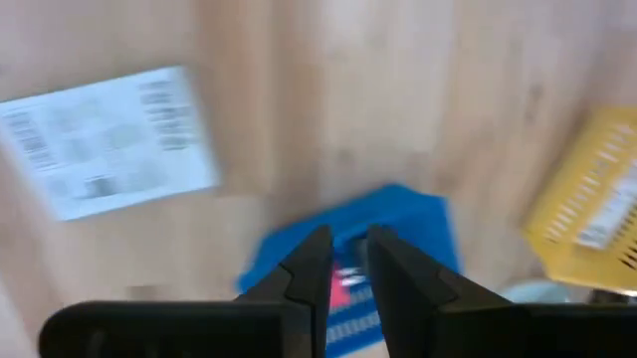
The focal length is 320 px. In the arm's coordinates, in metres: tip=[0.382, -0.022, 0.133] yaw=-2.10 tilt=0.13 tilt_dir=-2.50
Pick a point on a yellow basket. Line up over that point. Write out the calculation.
Yellow basket: pixel (580, 228)
Where the gripper would land: (311, 128)
Offset right in the picture ≈ 0.214 m
Offset up in the picture ≈ -0.076 m
Picture right, in the arm's axes = (cos(yaw), sin(yaw)) = (cos(-2.10), sin(-2.10)) = (-0.505, -0.863)
Picture up, in the arm's axes = (-sin(yaw), cos(yaw)) = (0.863, -0.505)
Move = offset right * picture right + offset up * picture up = 0.214 * (-0.505, -0.863) + (-0.076) * (0.863, -0.505) = (-0.174, -0.146) m
New position = tip + move = (0.382, -0.022) + (-0.174, -0.146) = (0.208, -0.168) m
Length of the move = sqrt((-0.174)^2 + (-0.146)^2) = 0.227 m
Already lined up (within 0.02 m)? 0.227 >= 0.02, so no
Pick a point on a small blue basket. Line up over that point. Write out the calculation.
Small blue basket: pixel (396, 208)
Where the gripper would land: (311, 128)
Offset right in the picture ≈ 0.055 m
Offset up in the picture ≈ -0.046 m
Picture right, in the arm's axes = (cos(yaw), sin(yaw)) = (cos(-2.10), sin(-2.10)) = (-0.505, -0.863)
Picture up, in the arm's axes = (-sin(yaw), cos(yaw)) = (0.863, -0.505)
Move = offset right * picture right + offset up * picture up = 0.055 * (-0.505, -0.863) + (-0.046) * (0.863, -0.505) = (-0.067, -0.024) m
New position = tip + move = (0.382, -0.022) + (-0.067, -0.024) = (0.315, -0.046) m
Length of the move = sqrt((-0.067)^2 + (-0.024)^2) = 0.071 m
Already lined up (within 0.02 m)? 0.071 >= 0.02, so no
